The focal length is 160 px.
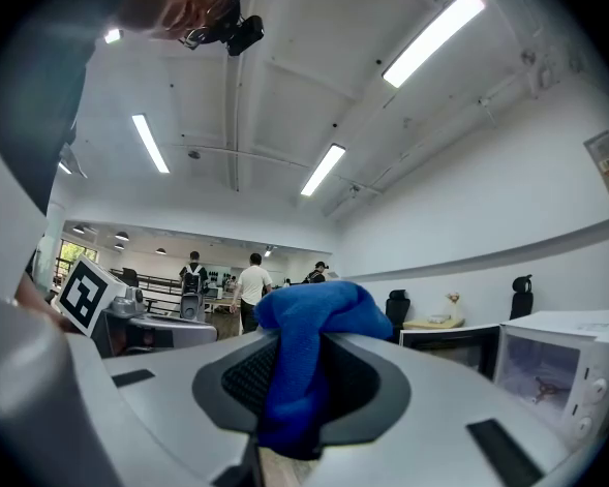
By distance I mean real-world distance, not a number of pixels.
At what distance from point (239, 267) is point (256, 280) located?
3202mm

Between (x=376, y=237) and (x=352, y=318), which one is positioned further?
(x=376, y=237)

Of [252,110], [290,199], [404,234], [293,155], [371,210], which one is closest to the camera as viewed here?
[252,110]

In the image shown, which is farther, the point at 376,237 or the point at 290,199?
the point at 290,199

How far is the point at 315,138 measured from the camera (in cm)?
233.9

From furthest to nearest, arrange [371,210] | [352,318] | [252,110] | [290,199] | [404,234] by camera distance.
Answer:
1. [290,199]
2. [371,210]
3. [404,234]
4. [252,110]
5. [352,318]

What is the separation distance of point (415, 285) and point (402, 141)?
224.1 centimetres

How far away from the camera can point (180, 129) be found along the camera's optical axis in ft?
6.637

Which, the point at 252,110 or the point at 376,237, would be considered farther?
the point at 376,237

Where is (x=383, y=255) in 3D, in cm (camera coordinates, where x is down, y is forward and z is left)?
(22.5, 278.7, -149.7)

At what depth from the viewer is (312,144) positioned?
8.079ft

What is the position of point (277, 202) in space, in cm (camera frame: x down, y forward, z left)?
(-107.4, 394.4, 69.1)

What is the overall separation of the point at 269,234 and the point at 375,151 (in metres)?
2.813

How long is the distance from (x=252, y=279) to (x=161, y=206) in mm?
3007

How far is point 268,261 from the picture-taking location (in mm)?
5256

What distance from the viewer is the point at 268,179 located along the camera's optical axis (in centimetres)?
336.1

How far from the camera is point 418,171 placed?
2.153 m

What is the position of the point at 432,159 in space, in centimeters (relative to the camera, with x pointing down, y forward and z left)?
(-132.5, 187.9, -198.0)

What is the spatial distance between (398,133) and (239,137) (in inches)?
98.34

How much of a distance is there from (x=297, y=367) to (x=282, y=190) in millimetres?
3951

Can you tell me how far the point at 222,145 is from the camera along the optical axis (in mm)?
2459

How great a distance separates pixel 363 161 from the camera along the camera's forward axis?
2.450m

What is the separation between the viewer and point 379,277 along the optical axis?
112.97 inches
